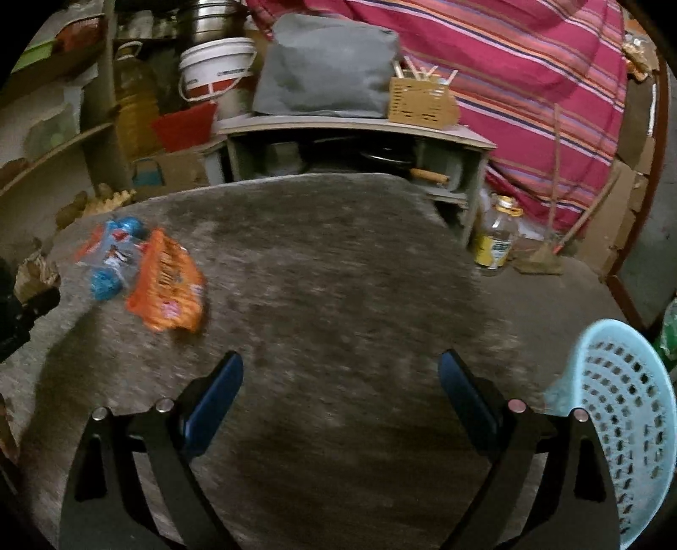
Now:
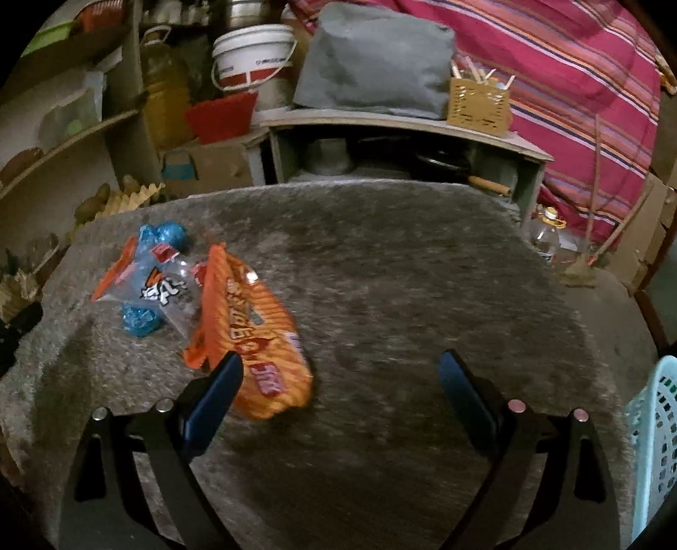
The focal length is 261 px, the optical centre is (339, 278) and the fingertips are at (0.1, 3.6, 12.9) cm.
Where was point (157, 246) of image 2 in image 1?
[115, 232]
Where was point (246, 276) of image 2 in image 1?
[178, 252]
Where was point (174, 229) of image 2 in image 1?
[132, 223]
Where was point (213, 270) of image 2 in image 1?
[152, 246]
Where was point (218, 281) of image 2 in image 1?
[155, 252]
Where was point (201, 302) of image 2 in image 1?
[141, 266]
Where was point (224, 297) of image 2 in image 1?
[157, 263]
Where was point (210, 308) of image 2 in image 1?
[146, 270]
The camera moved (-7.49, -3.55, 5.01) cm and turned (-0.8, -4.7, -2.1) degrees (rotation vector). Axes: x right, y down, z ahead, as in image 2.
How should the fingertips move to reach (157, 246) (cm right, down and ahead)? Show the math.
Match in image 1: (115, 232)
Lens distortion: too large to triangulate
Estimated depth ≈ 16.0 cm
Right of the camera ≈ -13.7 cm
Down from the camera ≈ -2.4 cm
From the fingertips = (right, down, depth) − fingertips = (-13.7, -2.4, 16.0) − (0.1, 3.6, 12.9) = (-13.8, -6.0, 3.1) cm
Is that point where the fingertips would close? no
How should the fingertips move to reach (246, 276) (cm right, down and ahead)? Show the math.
Match in image 1: (178, 252)
Lens distortion: too large to triangulate
Estimated depth ≈ 20.3 cm
Right of the camera ≈ -7.6 cm
Down from the camera ≈ -0.1 cm
From the fingertips = (right, down, depth) − fingertips = (-7.6, -0.1, 20.3) − (0.1, 3.6, 12.9) = (-7.7, -3.7, 7.4) cm
Is that point where the fingertips would close? no
